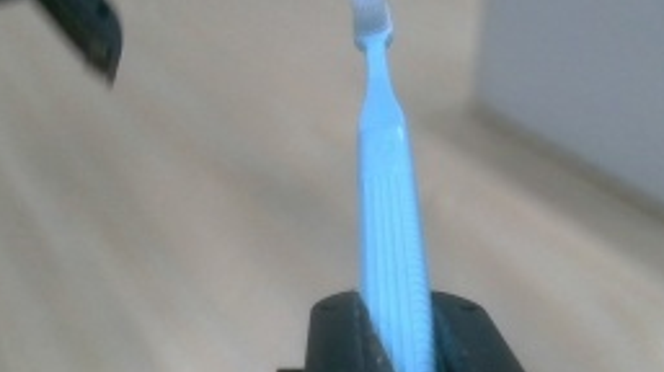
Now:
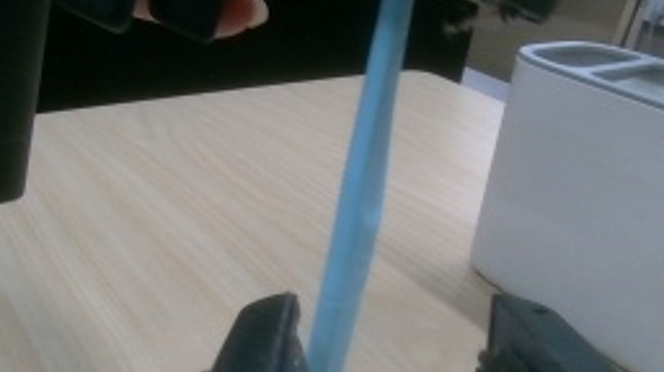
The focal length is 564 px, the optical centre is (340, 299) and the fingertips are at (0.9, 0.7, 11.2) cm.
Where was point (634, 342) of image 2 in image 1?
[640, 165]
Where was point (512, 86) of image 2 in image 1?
out of view
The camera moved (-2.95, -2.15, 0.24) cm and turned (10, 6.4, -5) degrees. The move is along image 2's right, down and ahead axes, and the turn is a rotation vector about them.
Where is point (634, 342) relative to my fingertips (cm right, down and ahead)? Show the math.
Match in image 1: (640, 165)
Lens distortion: small
With the camera's turn undone = (640, 165) rotated by (-10, -6.4, 5) degrees = (564, 292)
Shift in x = 564 - 634 = -70 px
Pixels from centre = 564 - 340 = 224 px
Depth = (focal length * move right - pixels from centre * move ahead) / shift = (564 * (-2.95) - 224 * 0.24) / (-70) = (-1663.8 - 53.76) / (-70) = -1717.56 / (-70) = 24.5 cm
Right of the camera = (x - centre x) * depth / focal length = (634 - 340) * 24.5 / 564 = 12.8 cm
Down from the camera = (y - centre y) * depth / focal length = (342 - 299) * 24.5 / 564 = 1.9 cm
From the fingertips = (right, down, depth) - fingertips = (12.8, 1.9, 24.5) - (0.9, 0.7, 11.2) = (11.9, 1.2, 13.3) cm
Between the fingers? no
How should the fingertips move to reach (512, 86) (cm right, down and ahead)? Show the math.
Match in image 1: out of view, so can't triangulate
Depth ~ 24.8 cm
Right of the camera = (x - centre x) * depth / focal length = (512 - 340) * 24.8 / 564 = 7.6 cm
Down from the camera = (y - centre y) * depth / focal length = (86 - 299) * 24.8 / 564 = -9.4 cm
From the fingertips = (right, down, depth) - fingertips = (7.6, -9.4, 24.8) - (0.9, 0.7, 11.2) = (6.7, -10.1, 13.6) cm
Between the fingers? no
